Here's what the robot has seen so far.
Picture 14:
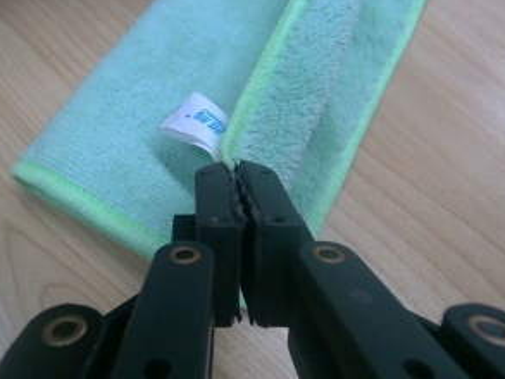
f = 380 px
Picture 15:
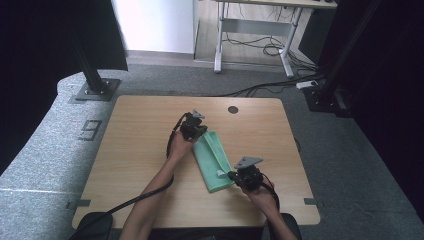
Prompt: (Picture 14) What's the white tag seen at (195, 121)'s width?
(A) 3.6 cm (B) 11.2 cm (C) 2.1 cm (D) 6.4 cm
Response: (C) 2.1 cm

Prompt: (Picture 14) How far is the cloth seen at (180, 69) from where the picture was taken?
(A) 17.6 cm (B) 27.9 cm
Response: (A) 17.6 cm

